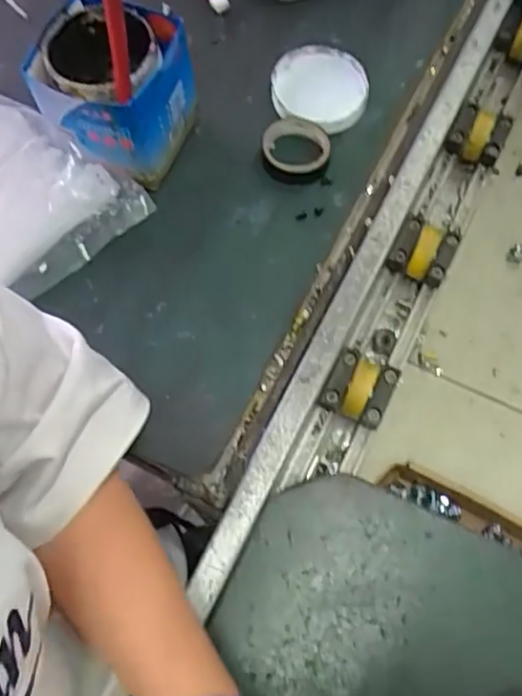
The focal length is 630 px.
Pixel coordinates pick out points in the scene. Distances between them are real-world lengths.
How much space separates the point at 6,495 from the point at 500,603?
311 mm

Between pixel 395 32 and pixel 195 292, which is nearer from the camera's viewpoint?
pixel 195 292

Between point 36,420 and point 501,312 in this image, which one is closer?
point 36,420

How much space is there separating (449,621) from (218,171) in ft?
1.289

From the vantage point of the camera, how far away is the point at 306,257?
52.5 cm

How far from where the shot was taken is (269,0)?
2.024ft

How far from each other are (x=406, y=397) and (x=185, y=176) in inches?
10.68

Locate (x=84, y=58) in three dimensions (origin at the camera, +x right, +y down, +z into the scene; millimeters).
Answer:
(-143, -236, 518)

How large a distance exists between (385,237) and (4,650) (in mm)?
396

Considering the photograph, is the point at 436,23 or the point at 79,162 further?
the point at 436,23

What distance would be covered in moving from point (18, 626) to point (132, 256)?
0.305m

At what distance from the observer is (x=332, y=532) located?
1.426 ft

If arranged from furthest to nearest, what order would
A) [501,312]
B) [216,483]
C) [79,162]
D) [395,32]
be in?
[395,32] > [501,312] > [79,162] > [216,483]

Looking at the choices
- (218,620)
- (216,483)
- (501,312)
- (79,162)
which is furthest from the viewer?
(501,312)

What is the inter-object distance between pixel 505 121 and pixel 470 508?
1.216 feet

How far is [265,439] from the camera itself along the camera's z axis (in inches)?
18.29

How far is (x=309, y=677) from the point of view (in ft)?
1.327

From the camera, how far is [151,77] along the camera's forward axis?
1.504 feet

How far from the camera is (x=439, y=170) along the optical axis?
0.595 metres

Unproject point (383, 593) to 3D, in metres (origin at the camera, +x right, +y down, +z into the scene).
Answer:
(0.082, 0.164, 0.419)

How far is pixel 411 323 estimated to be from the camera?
0.550m

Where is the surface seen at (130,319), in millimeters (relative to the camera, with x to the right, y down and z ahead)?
(-101, -22, 495)

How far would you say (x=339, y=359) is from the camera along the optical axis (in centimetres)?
49.8
